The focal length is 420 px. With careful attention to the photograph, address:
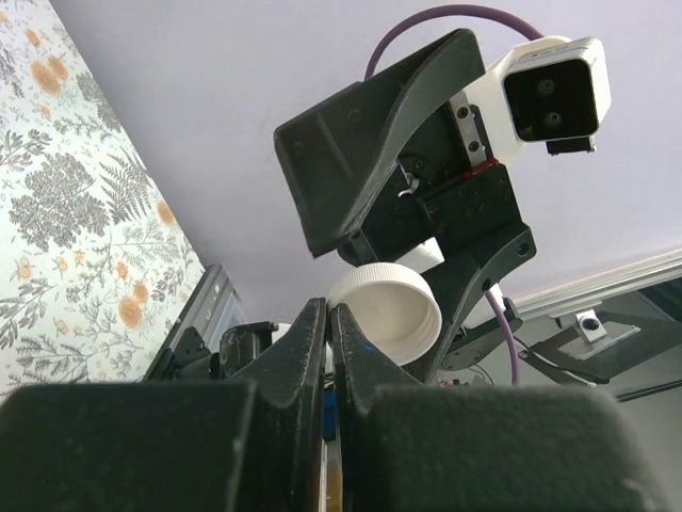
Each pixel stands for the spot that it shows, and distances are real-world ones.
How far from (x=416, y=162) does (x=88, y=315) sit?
39.3cm

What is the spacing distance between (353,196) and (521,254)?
0.136 meters

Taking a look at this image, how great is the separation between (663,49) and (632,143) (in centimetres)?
13.8

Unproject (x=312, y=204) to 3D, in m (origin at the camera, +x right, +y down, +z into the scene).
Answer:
(-0.008, -0.021, 0.162)

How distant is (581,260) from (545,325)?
0.149 m

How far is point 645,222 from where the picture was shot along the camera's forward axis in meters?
0.749

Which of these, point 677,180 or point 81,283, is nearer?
point 81,283

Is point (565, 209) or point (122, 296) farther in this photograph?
point (565, 209)

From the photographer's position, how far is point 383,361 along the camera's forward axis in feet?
0.295

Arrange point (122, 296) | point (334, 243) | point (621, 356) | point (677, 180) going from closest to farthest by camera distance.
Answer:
point (334, 243)
point (122, 296)
point (621, 356)
point (677, 180)

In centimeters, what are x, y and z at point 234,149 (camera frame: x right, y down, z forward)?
(-16.3, -18.3, 69.7)

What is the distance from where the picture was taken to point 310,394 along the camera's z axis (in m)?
0.068

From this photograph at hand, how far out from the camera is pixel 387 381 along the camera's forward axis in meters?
0.078

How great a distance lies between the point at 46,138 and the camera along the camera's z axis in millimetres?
473

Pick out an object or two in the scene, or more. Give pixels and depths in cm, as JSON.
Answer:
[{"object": "cap", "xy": [386, 307], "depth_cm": 14.8}]

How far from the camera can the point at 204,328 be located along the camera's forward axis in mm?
671

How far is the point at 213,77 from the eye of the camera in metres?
0.647

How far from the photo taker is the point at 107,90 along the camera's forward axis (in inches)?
25.38
